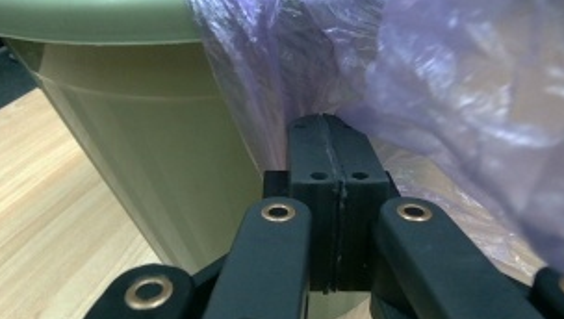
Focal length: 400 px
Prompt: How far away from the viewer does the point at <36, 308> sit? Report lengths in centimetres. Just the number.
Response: 25.3

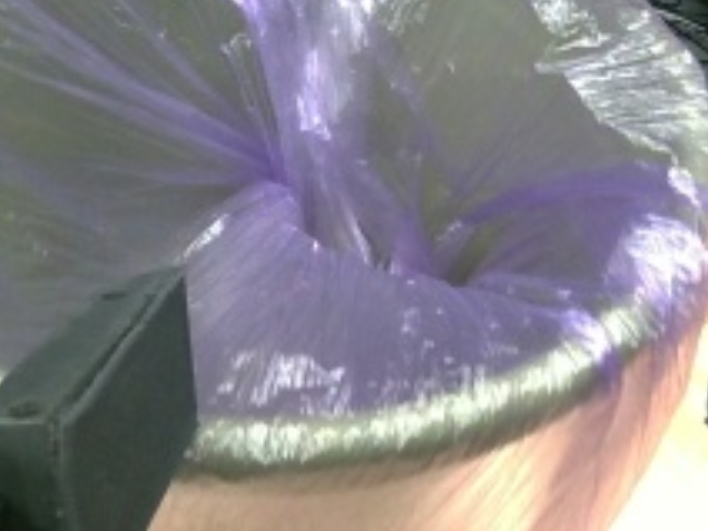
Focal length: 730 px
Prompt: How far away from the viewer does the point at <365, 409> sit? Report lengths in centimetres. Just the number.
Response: 11.8

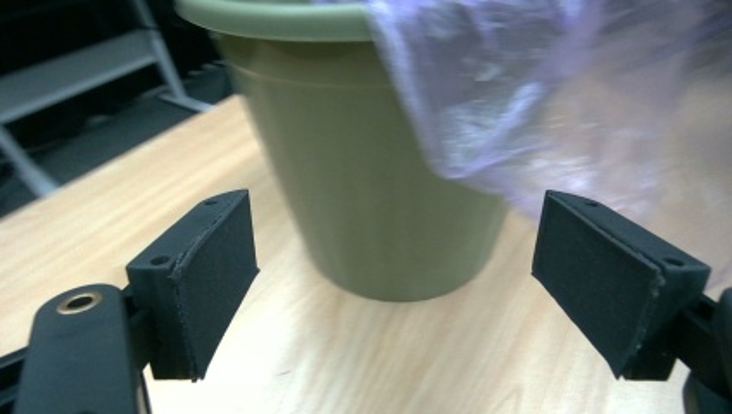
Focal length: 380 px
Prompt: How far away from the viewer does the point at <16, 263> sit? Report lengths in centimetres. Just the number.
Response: 32.7

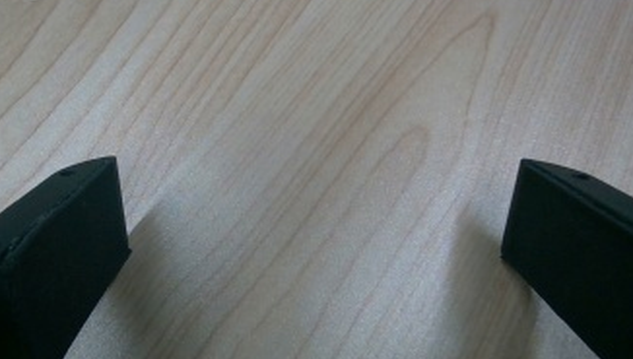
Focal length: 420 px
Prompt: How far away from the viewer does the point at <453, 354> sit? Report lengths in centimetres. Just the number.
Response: 9.3

